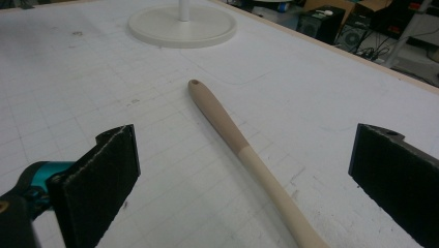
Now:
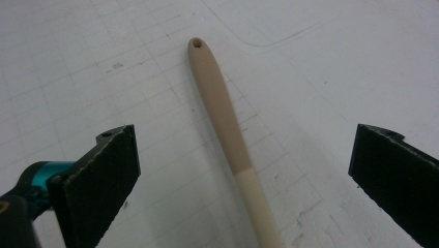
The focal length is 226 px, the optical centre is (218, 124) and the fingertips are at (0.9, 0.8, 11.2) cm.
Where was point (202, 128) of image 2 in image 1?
[207, 133]
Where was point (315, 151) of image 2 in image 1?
[292, 140]
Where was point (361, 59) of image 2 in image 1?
[309, 88]
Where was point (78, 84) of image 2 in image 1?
[105, 114]
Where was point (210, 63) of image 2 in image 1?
[207, 92]
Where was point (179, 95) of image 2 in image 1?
[186, 115]
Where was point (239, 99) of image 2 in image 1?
[231, 114]
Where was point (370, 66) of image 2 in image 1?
[316, 91]
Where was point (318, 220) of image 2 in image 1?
[306, 180]
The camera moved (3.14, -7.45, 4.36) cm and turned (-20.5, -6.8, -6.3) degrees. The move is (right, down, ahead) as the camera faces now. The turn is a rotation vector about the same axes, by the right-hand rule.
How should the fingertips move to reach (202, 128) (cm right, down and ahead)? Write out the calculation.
Same point in image 1: (207, 133)
Lens distortion: small
Without the rotation = (207, 133) rotated by (20.5, 6.8, 6.3) degrees = (238, 50)
Shift in y = 50 - 128 = -78 px
Pixels from centre = 50 - 124 = -74 px
Depth = (focal length * move down - pixels from centre * move ahead) / shift = (226 * (-7.45) - (-74) * 4.36) / (-78) = (-1683.7 - (-322.64)) / (-78) = -1361.06 / (-78) = 17.4 cm
Right of the camera = (x - centre x) * depth / focal length = (202 - 218) * 17.4 / 226 = -1.2 cm
Down from the camera = (y - centre y) * depth / focal length = (128 - 124) * 17.4 / 226 = 0.3 cm
From the fingertips = (right, down, depth) - fingertips = (-1.2, 0.3, 17.4) - (0.9, 0.8, 11.2) = (-2.1, -0.5, 6.2) cm
Between the fingers? no
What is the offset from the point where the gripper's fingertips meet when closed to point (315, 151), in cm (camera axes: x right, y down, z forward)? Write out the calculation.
Same point in image 1: (292, 140)
Lens distortion: small
Without the rotation = (292, 140) rotated by (20.5, 6.8, 6.3) degrees = (329, 67)
Shift in y = 67 - 151 = -84 px
Pixels from centre = 67 - 124 = -57 px
Depth = (focal length * move down - pixels from centre * move ahead) / shift = (226 * (-7.45) - (-57) * 4.36) / (-84) = (-1683.7 - (-248.52)) / (-84) = -1435.18 / (-84) = 17.1 cm
Right of the camera = (x - centre x) * depth / focal length = (315 - 218) * 17.1 / 226 = 7.3 cm
Down from the camera = (y - centre y) * depth / focal length = (151 - 124) * 17.1 / 226 = 2.0 cm
From the fingertips = (right, down, depth) - fingertips = (7.3, 2.0, 17.1) - (0.9, 0.8, 11.2) = (6.4, 1.2, 5.9) cm
Between the fingers? no
